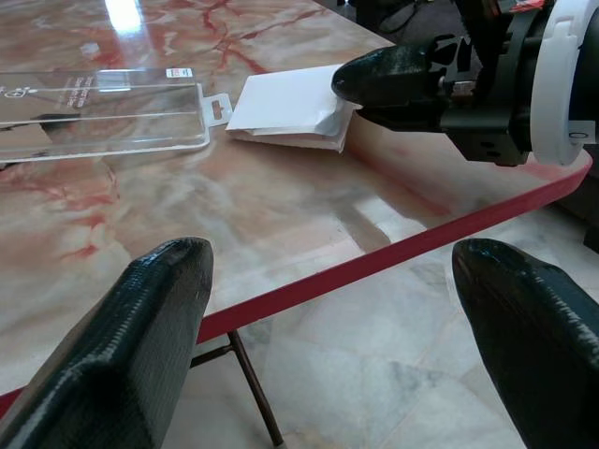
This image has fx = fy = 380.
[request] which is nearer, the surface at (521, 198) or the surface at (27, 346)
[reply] surface at (27, 346)
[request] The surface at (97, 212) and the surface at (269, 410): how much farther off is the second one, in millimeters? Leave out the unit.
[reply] 551
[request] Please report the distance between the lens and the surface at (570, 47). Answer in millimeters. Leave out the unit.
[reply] 130
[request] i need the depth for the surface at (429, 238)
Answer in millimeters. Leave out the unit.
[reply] 200
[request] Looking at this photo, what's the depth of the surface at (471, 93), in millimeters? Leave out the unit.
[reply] 156
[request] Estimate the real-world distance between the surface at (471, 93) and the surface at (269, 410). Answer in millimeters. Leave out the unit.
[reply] 767
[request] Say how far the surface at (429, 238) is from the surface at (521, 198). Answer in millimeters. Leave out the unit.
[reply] 64
